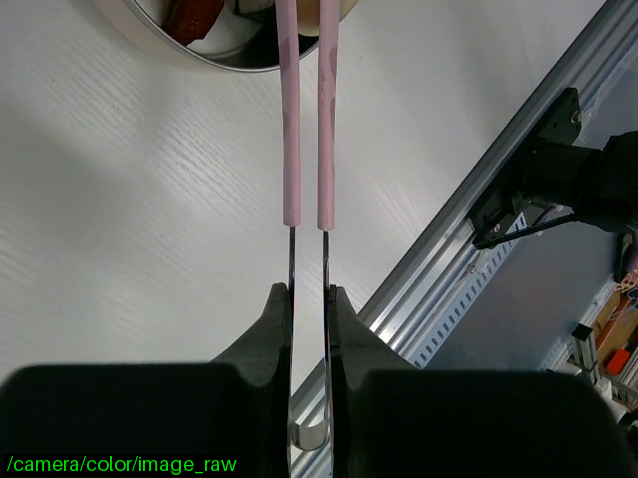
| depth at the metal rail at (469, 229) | 0.420 metres |
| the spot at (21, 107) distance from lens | 0.178 metres |
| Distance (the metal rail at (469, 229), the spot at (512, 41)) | 0.186 metres |
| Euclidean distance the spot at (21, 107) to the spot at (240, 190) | 0.119 metres |
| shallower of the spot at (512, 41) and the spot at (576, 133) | the spot at (512, 41) |
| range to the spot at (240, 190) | 0.254 metres |
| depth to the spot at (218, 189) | 0.245 metres |
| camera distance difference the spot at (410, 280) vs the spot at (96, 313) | 0.163 metres |
